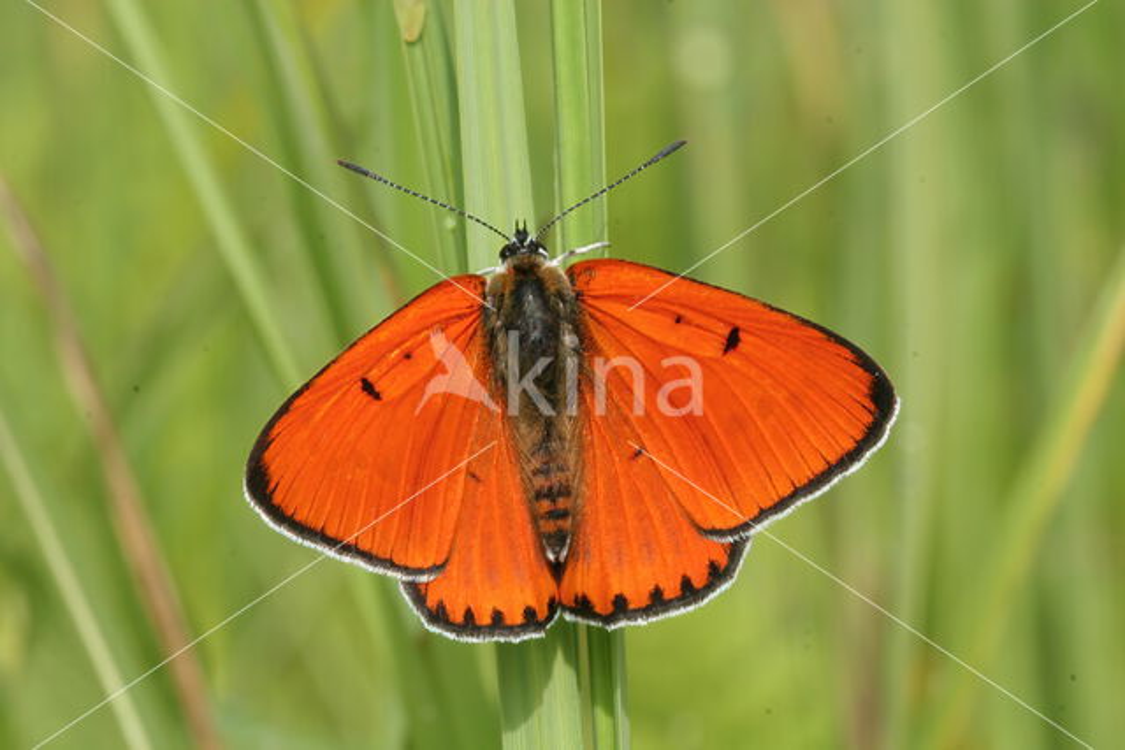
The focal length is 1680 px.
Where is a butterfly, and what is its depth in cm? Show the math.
Location: (566, 443)
Edge pixels: (245, 485), (893, 396)
Apparent span = √((893 − 245)² + (485 − 396)²) = 654 px
Physical span ≈ 3.5 cm
Depth = focal length × physical span ÷ apparent span = 1680 × 3.5 ÷ 654 = 9.0 cm
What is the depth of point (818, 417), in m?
0.089
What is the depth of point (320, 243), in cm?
9.0
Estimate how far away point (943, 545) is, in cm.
10.6
